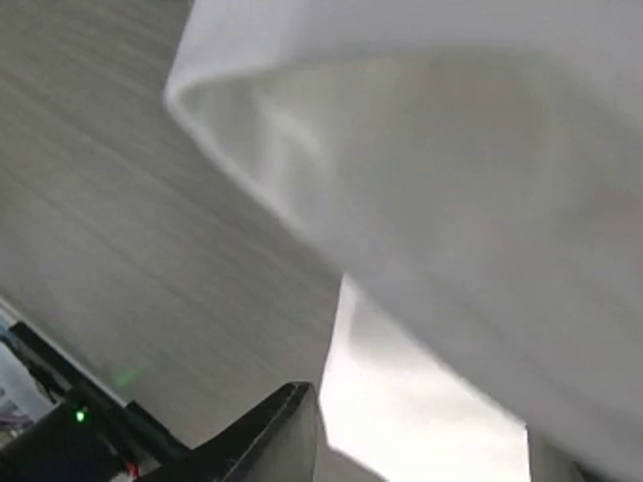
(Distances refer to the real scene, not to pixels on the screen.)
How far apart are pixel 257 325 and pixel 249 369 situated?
0.04 meters

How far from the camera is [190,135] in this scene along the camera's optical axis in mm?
217

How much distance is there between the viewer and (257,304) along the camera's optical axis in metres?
0.25

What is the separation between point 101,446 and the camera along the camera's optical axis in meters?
0.50

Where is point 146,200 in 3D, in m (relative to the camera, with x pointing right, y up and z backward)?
(-0.058, 0.013, -0.266)

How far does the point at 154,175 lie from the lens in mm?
250

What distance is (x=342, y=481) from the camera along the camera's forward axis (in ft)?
0.95

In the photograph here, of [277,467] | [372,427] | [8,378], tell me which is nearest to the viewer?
[277,467]

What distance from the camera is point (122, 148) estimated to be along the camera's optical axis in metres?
0.26

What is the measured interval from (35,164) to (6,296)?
0.24 metres

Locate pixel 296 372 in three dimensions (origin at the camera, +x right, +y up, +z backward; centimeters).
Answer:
(-0.8, -4.6, -25.9)

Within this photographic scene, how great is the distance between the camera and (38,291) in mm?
462

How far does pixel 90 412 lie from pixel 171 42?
1.197 feet

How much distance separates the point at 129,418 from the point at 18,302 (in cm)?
11.6

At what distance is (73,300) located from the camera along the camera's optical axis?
420 mm

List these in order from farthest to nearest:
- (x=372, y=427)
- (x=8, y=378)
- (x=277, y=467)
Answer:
1. (x=8, y=378)
2. (x=372, y=427)
3. (x=277, y=467)

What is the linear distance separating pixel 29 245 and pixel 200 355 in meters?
0.15

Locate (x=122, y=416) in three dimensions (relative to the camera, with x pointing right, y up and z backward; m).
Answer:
(-0.126, -0.113, -0.491)

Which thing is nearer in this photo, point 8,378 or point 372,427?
point 372,427

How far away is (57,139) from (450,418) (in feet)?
0.64

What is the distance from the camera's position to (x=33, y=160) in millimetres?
330

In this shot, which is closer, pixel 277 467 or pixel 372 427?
pixel 277 467
